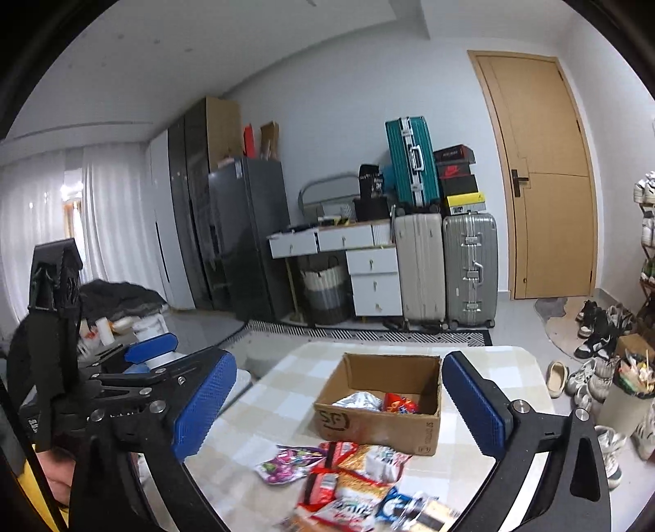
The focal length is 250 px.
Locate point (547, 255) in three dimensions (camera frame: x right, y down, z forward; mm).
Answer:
(1802, -241, 1608)

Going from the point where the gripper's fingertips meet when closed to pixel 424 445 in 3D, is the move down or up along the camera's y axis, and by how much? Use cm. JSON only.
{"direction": "down", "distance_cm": 22.1}

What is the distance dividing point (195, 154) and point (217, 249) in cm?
113.6

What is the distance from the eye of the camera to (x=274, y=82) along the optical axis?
2092 mm

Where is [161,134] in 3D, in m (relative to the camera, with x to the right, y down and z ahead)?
(-2.465, -2.075, 2.361)

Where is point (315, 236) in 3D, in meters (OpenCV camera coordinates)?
(-0.184, -0.356, 1.892)

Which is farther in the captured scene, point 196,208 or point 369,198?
point 196,208

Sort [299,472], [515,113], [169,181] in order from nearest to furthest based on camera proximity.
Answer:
[299,472]
[515,113]
[169,181]

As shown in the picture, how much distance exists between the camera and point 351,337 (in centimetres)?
183.9

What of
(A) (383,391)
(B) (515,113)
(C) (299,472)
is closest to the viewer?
(C) (299,472)

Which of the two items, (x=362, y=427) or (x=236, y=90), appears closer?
(x=362, y=427)

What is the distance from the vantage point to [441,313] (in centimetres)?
170.8

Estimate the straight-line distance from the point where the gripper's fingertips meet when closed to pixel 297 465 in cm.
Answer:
32.4

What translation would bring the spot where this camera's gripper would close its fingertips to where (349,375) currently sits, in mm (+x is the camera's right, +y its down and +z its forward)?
(22, 168, 405)

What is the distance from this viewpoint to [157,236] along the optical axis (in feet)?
9.356

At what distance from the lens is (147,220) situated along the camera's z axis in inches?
110.83

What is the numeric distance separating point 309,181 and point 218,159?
1.041 meters

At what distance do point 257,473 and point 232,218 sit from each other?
2.211 meters

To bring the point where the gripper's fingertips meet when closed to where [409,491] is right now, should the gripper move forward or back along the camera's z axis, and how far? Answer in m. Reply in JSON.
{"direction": "forward", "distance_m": 0.142}

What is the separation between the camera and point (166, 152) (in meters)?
2.394

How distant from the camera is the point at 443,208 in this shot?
1.632m

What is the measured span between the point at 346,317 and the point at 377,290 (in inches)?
17.12

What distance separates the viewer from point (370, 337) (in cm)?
179.8

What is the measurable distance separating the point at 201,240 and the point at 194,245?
0.166 metres

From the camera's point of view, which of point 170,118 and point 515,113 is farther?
point 170,118

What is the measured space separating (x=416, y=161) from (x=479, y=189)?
660 millimetres

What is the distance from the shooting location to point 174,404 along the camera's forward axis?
0.062 m
